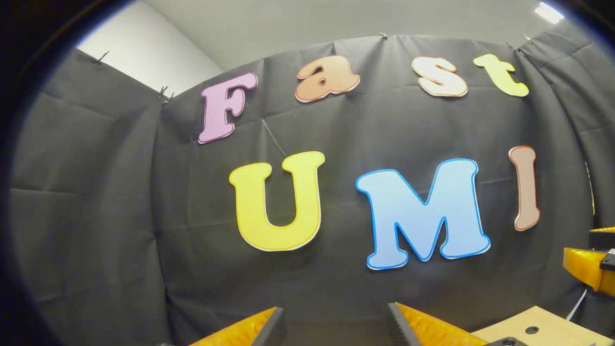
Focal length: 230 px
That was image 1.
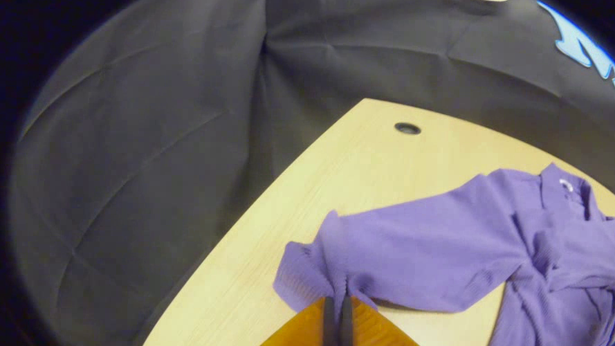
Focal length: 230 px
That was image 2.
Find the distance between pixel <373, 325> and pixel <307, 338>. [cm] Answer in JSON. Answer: {"value_cm": 3.5}
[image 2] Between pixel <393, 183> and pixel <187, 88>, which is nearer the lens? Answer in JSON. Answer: {"value": "pixel <393, 183>"}
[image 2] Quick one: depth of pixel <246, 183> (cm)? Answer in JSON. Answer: {"value_cm": 93.2}
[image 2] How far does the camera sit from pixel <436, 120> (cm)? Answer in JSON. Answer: {"value_cm": 48.1}
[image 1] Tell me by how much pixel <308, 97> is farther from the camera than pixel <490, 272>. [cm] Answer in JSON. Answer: {"value_cm": 48.0}
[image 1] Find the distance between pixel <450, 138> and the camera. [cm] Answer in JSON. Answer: {"value_cm": 66.0}
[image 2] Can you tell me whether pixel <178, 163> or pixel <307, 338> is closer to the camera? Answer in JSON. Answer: {"value": "pixel <307, 338>"}
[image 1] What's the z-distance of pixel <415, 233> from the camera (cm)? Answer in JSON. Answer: {"value_cm": 58.0}
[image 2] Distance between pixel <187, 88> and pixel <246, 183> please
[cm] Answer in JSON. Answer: {"value_cm": 52.3}
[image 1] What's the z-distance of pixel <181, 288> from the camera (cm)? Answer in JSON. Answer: {"value_cm": 77.4}
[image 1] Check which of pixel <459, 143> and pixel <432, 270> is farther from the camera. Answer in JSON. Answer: {"value": "pixel <459, 143>"}
